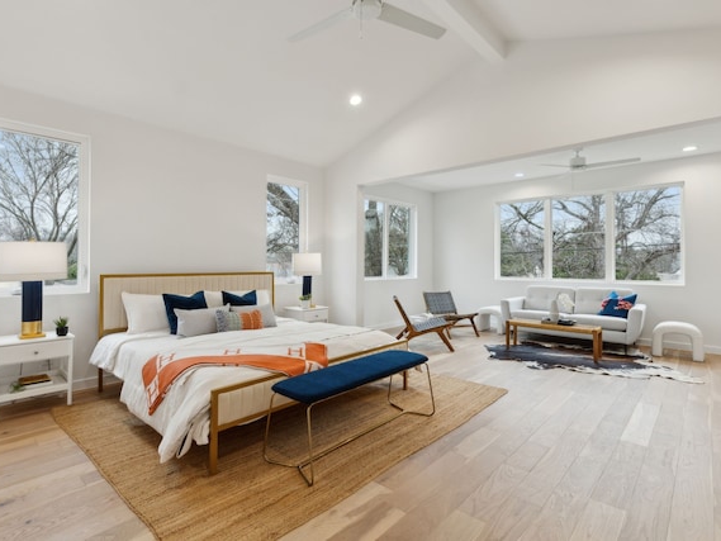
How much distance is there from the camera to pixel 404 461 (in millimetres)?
2493

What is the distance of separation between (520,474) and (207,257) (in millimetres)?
3948

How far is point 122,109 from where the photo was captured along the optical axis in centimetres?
391

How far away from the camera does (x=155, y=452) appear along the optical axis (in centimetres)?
256

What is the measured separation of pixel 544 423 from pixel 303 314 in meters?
3.15

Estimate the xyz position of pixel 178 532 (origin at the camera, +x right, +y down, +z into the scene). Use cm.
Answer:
(-85, 122, 180)

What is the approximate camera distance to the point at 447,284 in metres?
8.27

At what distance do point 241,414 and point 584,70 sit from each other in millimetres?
4215

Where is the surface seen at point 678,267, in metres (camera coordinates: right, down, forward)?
(4.68, -0.04, 5.92)

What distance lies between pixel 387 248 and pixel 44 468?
5.86 metres

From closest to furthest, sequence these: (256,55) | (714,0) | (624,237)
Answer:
(714,0), (256,55), (624,237)

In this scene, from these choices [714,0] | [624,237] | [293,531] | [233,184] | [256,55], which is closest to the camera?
[293,531]

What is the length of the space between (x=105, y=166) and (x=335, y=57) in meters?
2.59

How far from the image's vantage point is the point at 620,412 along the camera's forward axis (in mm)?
3343

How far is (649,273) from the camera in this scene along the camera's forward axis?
20.2 feet

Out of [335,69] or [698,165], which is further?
[698,165]

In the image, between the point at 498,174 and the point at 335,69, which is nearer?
the point at 335,69

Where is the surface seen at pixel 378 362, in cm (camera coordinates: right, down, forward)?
(13, 72, 303)

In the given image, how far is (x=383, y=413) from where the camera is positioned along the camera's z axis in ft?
10.6

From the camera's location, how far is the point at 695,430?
3.01 m

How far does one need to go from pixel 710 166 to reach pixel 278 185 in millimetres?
6041

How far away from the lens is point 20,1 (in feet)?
8.88

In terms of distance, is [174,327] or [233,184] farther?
[233,184]
